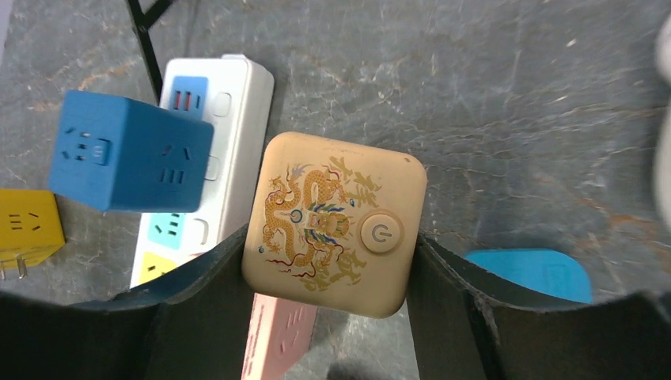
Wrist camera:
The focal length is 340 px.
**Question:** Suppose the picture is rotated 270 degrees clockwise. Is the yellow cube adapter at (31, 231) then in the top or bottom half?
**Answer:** bottom

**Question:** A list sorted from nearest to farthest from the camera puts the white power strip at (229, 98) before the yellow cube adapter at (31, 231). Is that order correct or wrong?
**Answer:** correct

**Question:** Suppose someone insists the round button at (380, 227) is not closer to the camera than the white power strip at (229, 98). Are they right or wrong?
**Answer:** wrong

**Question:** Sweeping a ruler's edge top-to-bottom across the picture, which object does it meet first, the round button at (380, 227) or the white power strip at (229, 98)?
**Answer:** the white power strip

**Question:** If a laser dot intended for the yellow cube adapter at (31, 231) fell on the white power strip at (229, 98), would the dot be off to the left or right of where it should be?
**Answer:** right

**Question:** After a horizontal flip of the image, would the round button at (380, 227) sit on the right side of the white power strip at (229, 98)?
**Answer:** no

